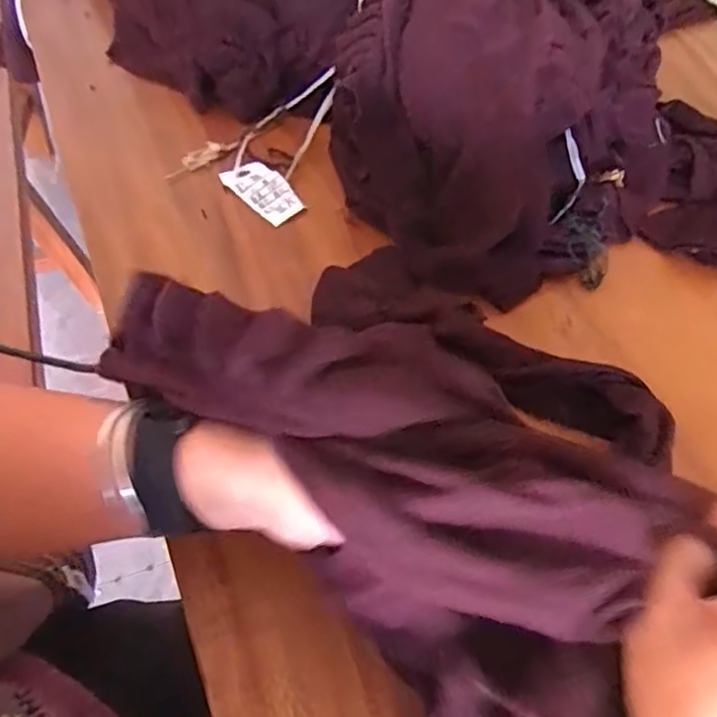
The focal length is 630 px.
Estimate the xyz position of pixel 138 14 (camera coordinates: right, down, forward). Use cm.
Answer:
(-21.0, -32.7, 65.7)

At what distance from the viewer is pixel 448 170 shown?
47.4 centimetres

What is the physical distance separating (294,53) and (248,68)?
4.4 cm

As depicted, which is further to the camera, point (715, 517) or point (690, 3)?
point (690, 3)

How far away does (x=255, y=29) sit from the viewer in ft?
1.95

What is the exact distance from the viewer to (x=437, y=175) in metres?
0.48

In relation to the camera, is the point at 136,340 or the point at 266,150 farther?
the point at 266,150

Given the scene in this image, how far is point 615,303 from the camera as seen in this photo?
49.4 centimetres

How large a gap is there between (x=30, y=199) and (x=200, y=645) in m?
0.98

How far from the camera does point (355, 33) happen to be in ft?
1.64

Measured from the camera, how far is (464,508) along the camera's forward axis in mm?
200

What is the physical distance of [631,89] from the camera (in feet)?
1.70

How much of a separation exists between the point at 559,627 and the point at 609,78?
1.463 feet

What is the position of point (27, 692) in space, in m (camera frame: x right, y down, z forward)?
(-0.167, 0.170, 0.312)

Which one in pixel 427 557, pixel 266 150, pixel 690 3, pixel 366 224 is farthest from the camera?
pixel 690 3

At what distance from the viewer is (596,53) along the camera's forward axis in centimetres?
49.0

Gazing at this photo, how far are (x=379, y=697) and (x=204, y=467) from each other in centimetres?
16.0

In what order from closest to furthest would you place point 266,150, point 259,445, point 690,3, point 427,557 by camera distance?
point 427,557 < point 259,445 < point 266,150 < point 690,3

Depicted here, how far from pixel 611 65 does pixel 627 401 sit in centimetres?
27.6

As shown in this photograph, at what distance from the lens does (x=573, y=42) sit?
481mm

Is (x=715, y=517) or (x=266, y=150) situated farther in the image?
(x=266, y=150)

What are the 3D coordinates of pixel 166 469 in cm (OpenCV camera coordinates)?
(-8.1, 4.8, 26.7)

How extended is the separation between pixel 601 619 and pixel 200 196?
1.497 feet
